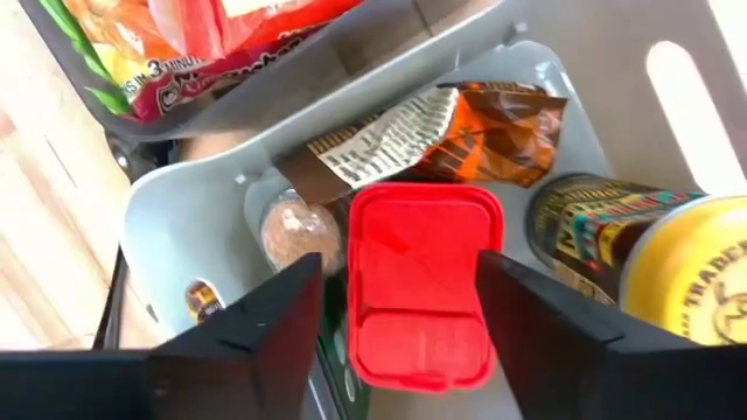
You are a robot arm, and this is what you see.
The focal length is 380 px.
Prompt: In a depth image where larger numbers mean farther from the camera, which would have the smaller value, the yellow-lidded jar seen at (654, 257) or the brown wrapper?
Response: the yellow-lidded jar

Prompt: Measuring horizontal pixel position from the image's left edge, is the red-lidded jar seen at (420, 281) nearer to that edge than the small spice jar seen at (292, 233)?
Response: no

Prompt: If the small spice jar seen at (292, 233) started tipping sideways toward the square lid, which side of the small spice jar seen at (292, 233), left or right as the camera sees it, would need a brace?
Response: right

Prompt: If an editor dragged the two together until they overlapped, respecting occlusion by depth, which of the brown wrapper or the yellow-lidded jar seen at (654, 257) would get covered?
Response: the brown wrapper

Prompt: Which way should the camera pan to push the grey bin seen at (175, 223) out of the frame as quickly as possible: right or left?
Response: right

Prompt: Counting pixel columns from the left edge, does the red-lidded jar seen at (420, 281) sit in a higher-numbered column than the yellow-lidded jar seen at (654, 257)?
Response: no

